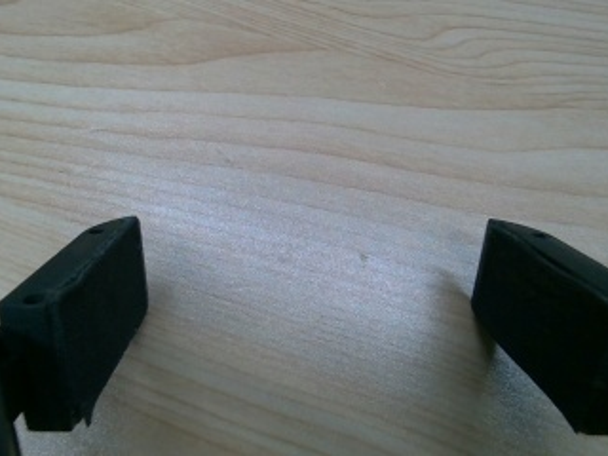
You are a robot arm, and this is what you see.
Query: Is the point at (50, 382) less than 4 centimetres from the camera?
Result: no
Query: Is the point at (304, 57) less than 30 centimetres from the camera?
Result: yes
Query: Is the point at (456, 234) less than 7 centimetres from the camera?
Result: no
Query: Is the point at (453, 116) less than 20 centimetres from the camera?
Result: yes
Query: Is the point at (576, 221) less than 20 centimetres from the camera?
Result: yes
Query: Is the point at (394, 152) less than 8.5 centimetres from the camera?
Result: no
